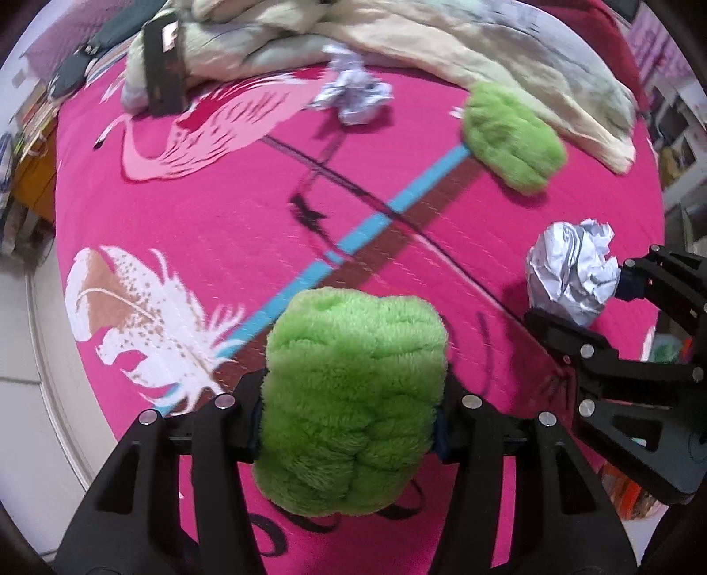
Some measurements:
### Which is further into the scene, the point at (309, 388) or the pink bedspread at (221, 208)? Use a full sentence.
Between the point at (309, 388) and the pink bedspread at (221, 208), the more distant from the lens is the pink bedspread at (221, 208).

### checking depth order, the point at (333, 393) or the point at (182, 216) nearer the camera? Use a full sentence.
Weighing the point at (333, 393) against the point at (182, 216) for camera distance, the nearer is the point at (333, 393).

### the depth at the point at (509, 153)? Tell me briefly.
The point at (509, 153) sits 16.3 cm from the camera.

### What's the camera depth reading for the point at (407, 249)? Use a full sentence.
The point at (407, 249) lies at roughly 17.8 cm from the camera.

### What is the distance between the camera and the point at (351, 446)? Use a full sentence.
Relative to the camera, the point at (351, 446) sits at a depth of 6.4 cm.

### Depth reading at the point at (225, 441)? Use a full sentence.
In camera coordinates, the point at (225, 441) has a depth of 6.1 cm.

